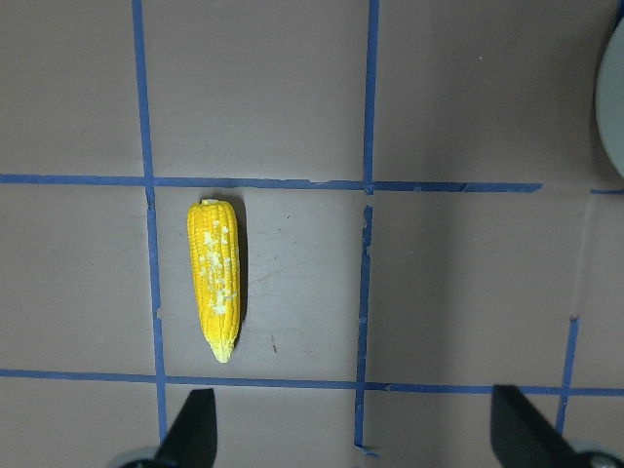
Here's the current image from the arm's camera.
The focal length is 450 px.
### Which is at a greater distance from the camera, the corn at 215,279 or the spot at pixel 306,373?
The spot at pixel 306,373.

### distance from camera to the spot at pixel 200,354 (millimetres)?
534 millimetres.

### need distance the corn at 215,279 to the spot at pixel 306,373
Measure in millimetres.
166 millimetres.

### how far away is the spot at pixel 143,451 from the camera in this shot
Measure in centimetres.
56 centimetres.

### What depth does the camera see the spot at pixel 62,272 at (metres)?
0.52 metres.

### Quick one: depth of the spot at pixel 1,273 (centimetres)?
52 centimetres.

